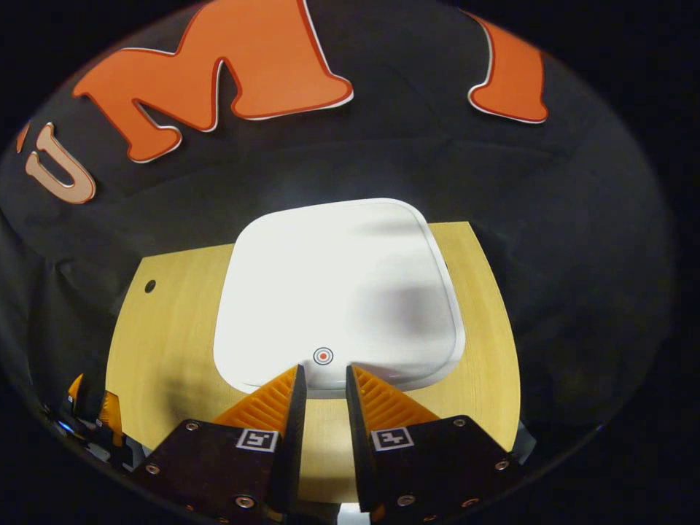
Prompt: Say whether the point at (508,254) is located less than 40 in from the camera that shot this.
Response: yes

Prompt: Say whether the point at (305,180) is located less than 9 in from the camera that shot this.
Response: no

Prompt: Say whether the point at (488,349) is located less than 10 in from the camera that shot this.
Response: no

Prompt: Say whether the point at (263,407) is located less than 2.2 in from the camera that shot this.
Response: no

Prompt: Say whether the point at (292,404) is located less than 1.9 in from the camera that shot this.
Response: no

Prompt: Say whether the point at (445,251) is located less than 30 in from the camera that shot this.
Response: yes

